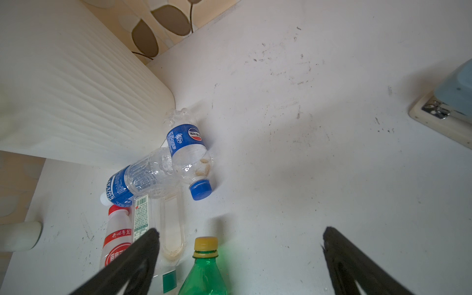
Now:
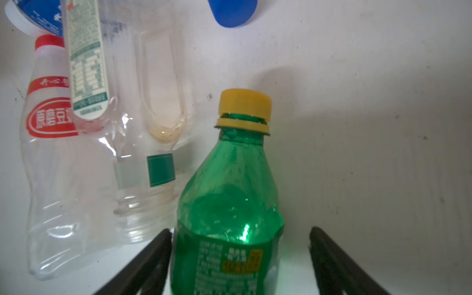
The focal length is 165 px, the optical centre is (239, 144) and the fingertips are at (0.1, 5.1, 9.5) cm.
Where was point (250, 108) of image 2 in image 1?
[207, 247]
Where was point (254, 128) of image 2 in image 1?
[210, 256]
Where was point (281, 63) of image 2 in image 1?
[227, 211]
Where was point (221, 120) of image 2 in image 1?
[194, 254]
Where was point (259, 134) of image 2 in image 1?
[213, 257]
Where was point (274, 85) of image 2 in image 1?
[224, 222]
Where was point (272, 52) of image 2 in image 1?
[222, 206]
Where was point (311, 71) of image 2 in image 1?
[239, 215]
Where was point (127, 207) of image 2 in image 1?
out of view
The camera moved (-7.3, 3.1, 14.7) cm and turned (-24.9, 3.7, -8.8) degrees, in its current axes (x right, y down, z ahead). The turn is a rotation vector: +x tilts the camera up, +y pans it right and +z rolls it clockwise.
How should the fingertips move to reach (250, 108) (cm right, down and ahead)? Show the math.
Match in image 1: (207, 247)
Lens distortion: small
With the camera's turn undone = (207, 247) rotated by (24.9, -3.7, 8.8) degrees = (193, 160)
Disparity in x = 193 − 250 = -57 px
Pixels from centre = 193 − 239 = -46 px
Depth = (focal length × move right − pixels from centre × move ahead) / disparity = (165 × (-7.3) − (-46) × 14.7) / (-57) = (-1204.5 − (-676.2)) / (-57) = -528.3 / (-57) = 9.3 cm
Right of the camera = (x − centre x) × depth / focal length = (250 − 239) × 9.3 / 165 = 0.6 cm
Down from the camera = (y − centre y) × depth / focal length = (108 − 144) × 9.3 / 165 = -2.0 cm
From the fingertips = (right, down, depth) − fingertips = (0.6, -2.0, 9.3) − (0.1, 5.1, 9.5) = (0.5, -7.1, -0.2) cm
Between the fingers? no
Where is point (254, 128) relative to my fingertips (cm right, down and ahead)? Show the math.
Match in image 1: (210, 256)
Lens distortion: small
With the camera's turn undone = (210, 256) rotated by (24.9, -3.7, 8.8) degrees = (195, 167)
Disparity in x = 195 − 254 = -59 px
Pixels from centre = 195 − 239 = -44 px
Depth = (focal length × move right − pixels from centre × move ahead) / disparity = (165 × (-7.3) − (-44) × 14.7) / (-59) = (-1204.5 − (-646.8)) / (-59) = -557.7 / (-59) = 9.5 cm
Right of the camera = (x − centre x) × depth / focal length = (254 − 239) × 9.5 / 165 = 0.9 cm
Down from the camera = (y − centre y) × depth / focal length = (128 − 144) × 9.5 / 165 = -0.9 cm
From the fingertips = (right, down, depth) − fingertips = (0.9, -0.9, 9.5) − (0.1, 5.1, 9.5) = (0.8, -6.0, 0.0) cm
Between the fingers? no
